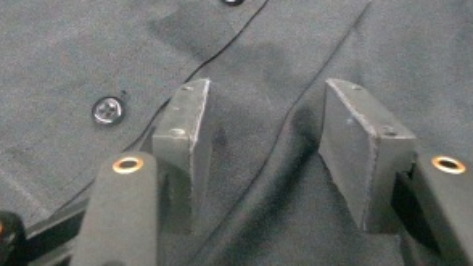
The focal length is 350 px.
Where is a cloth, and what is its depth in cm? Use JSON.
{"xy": [61, 8], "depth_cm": 15.2}
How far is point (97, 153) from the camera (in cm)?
10.6
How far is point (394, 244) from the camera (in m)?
0.08
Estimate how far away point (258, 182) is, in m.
0.10
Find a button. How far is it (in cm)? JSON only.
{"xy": [108, 107], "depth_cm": 11.6}
